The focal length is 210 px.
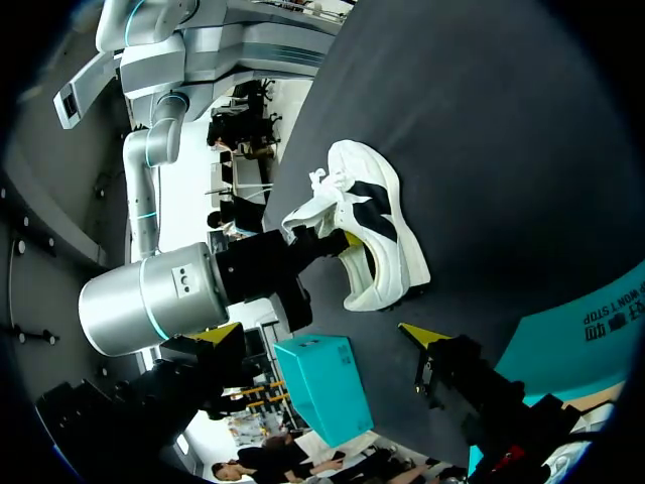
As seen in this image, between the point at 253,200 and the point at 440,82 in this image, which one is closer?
the point at 440,82

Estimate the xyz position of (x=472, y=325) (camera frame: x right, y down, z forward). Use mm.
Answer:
(195, 101, 210)

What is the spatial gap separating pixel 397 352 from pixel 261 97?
15.349 ft

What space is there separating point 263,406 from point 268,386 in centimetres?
50.3

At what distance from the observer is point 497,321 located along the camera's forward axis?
0.578 feet

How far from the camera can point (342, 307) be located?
0.51m

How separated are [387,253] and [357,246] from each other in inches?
2.97

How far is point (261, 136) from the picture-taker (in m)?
3.18

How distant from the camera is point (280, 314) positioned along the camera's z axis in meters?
0.23

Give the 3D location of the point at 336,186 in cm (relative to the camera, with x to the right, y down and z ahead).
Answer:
(2.3, -9.1, 30.9)

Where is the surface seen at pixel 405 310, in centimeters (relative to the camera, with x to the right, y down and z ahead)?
(14.0, 10.4, 32.1)

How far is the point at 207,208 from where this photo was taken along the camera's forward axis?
3221 millimetres

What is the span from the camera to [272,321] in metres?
2.96

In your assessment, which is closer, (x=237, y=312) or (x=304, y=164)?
(x=304, y=164)

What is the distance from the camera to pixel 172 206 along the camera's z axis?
9.647ft

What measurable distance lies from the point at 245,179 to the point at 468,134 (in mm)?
3876

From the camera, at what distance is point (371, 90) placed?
300mm

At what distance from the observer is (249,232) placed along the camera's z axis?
211.0cm

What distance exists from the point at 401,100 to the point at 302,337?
2.444 ft

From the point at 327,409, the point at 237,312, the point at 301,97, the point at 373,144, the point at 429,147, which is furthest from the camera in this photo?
the point at 237,312

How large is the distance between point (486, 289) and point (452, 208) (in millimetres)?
110

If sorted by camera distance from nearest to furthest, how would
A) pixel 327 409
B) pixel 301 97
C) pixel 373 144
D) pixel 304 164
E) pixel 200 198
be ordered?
pixel 373 144
pixel 327 409
pixel 304 164
pixel 301 97
pixel 200 198

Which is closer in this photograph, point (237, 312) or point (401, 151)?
point (401, 151)
